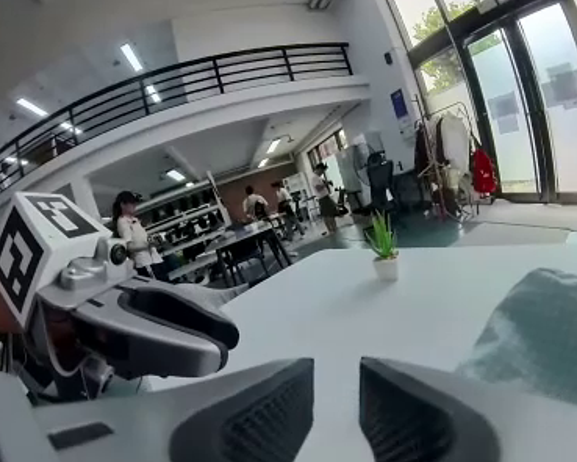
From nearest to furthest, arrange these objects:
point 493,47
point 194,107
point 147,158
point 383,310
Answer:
point 383,310
point 493,47
point 194,107
point 147,158

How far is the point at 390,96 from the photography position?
355.4 centimetres

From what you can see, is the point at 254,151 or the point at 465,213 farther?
the point at 254,151

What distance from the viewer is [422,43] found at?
2701 mm

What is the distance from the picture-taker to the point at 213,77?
12.132 ft

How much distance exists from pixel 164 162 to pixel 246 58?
8.473ft

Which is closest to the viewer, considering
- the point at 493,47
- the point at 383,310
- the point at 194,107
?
the point at 383,310

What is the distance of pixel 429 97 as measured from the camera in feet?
10.173

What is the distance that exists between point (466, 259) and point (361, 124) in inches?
195.02

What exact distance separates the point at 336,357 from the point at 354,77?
495.2 centimetres

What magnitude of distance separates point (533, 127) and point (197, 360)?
3.576 metres

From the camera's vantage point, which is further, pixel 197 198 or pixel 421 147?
pixel 197 198

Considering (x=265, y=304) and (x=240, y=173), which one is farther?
(x=240, y=173)

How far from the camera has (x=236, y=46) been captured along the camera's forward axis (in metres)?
3.686

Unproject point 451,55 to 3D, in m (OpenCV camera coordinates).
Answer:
(2.199, -2.598, 2.422)

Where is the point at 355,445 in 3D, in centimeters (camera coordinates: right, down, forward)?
(5.1, 19.0, 15.6)

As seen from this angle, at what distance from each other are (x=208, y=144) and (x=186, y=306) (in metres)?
5.069

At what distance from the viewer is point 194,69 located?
3.621 metres

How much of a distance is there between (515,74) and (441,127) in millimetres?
1193

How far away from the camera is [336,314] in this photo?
15.18 inches

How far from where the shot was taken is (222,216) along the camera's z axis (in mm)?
4017

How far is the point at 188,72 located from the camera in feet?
11.853

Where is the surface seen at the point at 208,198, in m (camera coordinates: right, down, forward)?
(-1.517, -0.620, 4.464)
